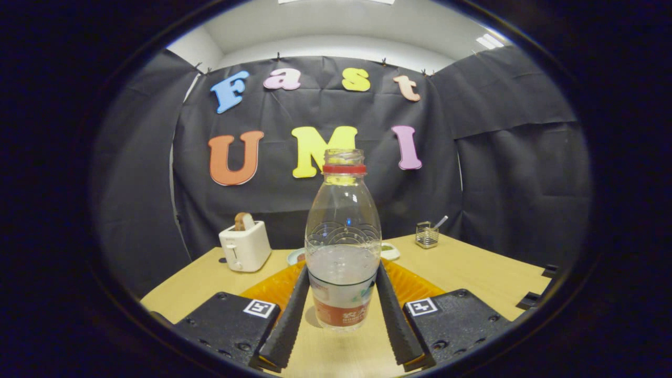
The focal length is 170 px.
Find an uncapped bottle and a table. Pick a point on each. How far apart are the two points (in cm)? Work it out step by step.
Uncapped bottle: pixel (342, 247), depth ≈ 10.1 cm
Table: pixel (472, 272), depth ≈ 34.1 cm
Gap in the image plane ≈ 44.8 cm
Depth gap = 34.1 − 10.1 = 24.0 cm
Straight-line distance = √(gap in the image plane² + depth gap²) = √(44.8² + 24.0²) = 50.8 cm
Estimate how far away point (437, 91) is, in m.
1.057
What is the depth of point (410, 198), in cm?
90.6
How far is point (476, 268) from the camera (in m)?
0.352
